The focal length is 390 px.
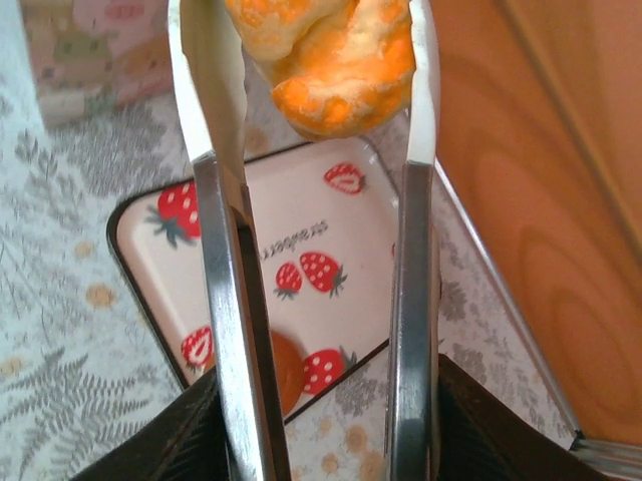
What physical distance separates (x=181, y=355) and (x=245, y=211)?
319 mm

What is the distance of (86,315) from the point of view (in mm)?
341

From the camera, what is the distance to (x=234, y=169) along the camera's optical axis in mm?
93

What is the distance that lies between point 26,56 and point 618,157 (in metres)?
0.603

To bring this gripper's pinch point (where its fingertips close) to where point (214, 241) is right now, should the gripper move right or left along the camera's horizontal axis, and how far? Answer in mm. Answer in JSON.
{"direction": "left", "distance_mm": 25}

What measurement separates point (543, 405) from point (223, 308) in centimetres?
67.0

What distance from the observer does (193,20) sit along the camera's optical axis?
9.9cm

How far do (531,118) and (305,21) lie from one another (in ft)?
1.720

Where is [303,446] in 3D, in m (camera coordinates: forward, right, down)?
(0.402, -0.020, 0.209)

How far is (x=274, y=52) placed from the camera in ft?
0.348

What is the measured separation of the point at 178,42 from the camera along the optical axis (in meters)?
0.093

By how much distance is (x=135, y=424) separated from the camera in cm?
33.7

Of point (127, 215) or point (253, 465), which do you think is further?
point (127, 215)

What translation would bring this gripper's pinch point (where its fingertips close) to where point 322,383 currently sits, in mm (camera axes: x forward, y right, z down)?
(330, -2, 120)

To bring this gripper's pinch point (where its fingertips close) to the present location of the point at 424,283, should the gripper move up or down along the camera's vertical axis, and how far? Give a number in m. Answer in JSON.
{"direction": "up", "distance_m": 0.024}

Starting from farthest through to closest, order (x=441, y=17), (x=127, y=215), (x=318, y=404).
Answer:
1. (x=441, y=17)
2. (x=318, y=404)
3. (x=127, y=215)

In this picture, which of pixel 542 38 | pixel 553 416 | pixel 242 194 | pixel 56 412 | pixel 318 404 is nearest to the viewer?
pixel 242 194

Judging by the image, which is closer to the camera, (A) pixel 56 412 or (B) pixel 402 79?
(B) pixel 402 79

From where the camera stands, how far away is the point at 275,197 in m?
0.460

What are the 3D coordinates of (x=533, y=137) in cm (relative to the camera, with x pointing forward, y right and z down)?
(53.2, 28.9, -14.6)

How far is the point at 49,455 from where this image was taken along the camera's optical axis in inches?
11.97

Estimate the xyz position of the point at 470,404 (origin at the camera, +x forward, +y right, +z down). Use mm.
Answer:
(67, 26, 28)

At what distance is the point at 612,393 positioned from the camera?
58.7 cm

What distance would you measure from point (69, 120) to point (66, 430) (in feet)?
0.909

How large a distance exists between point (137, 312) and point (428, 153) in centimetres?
34.8

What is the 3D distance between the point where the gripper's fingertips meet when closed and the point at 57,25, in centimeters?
30.4

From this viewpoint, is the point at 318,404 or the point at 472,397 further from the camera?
the point at 318,404
